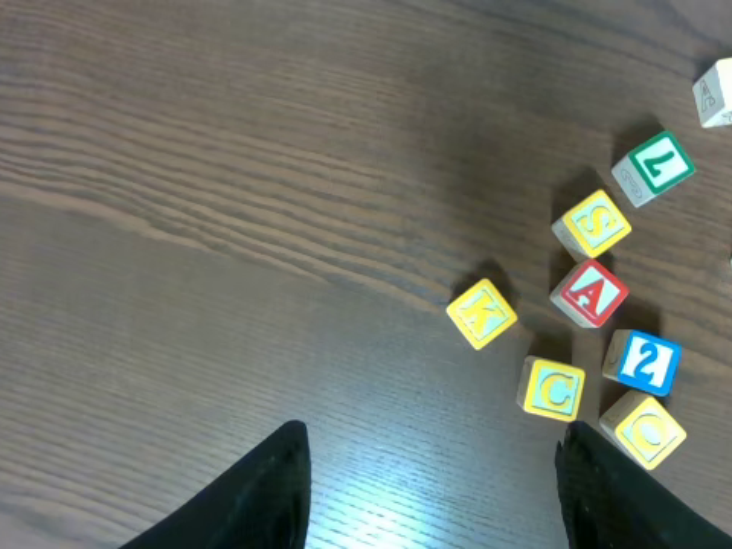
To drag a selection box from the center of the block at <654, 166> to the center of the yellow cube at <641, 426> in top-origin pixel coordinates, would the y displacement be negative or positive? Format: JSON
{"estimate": "positive"}
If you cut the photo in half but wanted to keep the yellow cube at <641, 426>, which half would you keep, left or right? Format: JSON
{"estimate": "right"}
